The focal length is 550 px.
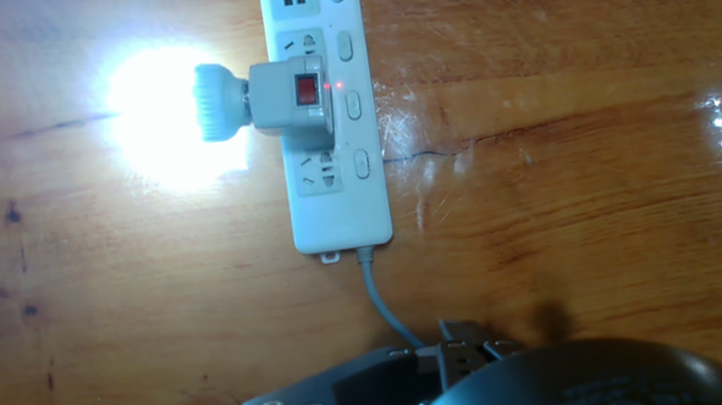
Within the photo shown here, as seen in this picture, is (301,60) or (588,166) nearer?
(301,60)

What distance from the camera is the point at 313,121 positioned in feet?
1.087

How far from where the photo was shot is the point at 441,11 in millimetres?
424

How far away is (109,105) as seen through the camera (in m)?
0.429

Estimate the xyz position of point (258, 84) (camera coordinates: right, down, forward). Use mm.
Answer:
(-62, -71, 334)

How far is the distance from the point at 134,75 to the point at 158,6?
56 millimetres

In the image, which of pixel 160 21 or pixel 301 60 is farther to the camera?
pixel 160 21

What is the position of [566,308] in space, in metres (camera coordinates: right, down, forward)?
(0.153, 0.079, 0.411)

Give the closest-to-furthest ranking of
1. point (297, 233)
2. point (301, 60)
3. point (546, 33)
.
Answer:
point (301, 60), point (297, 233), point (546, 33)

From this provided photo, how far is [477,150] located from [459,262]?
0.086m

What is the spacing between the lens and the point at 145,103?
42.8cm

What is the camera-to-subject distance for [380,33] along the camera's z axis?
42.5cm

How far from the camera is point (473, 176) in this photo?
418 millimetres

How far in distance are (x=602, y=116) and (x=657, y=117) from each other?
0.134 ft

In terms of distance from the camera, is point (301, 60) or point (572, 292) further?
point (572, 292)

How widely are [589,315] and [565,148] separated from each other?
0.126m

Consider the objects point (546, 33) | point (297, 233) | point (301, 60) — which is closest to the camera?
point (301, 60)

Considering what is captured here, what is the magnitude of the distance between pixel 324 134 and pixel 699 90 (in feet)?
0.941

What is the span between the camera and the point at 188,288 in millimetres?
421

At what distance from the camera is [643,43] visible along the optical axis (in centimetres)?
41.9

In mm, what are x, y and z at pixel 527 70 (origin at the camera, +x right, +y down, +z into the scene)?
(126, -101, 420)

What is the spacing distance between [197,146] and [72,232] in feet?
0.378

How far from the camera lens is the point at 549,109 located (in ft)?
1.373
